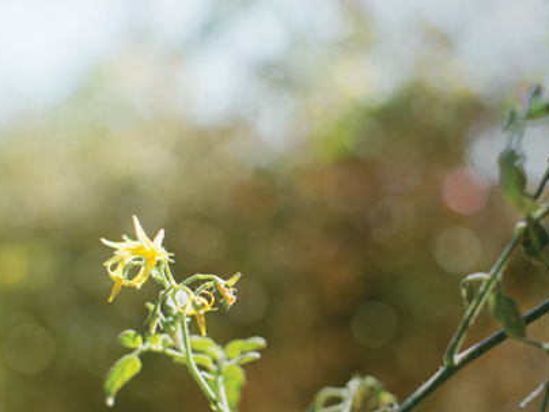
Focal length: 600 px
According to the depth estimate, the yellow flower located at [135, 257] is 0.180 metres from the camera.
